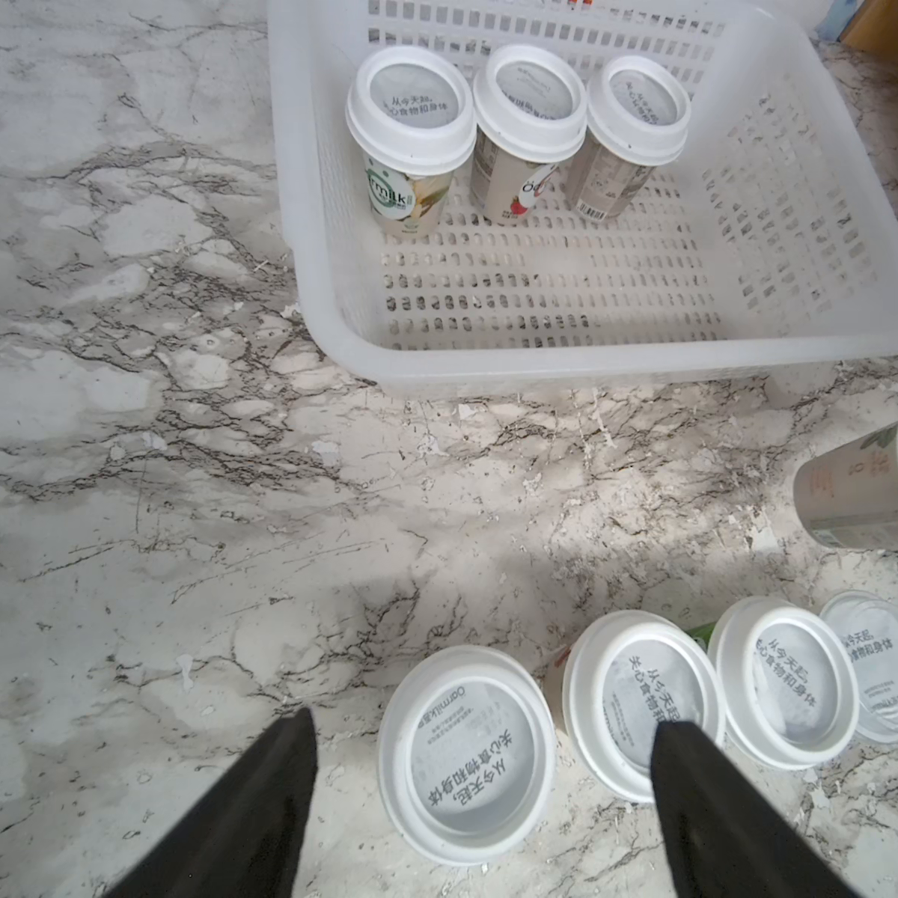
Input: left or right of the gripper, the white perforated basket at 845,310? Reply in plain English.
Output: Compared with the jaws, the white perforated basket is off to the right.
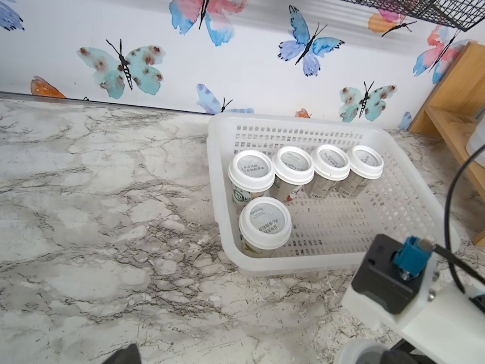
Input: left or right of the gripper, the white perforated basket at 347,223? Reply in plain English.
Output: Compared with the jaws, the white perforated basket at 347,223 is off to the right.
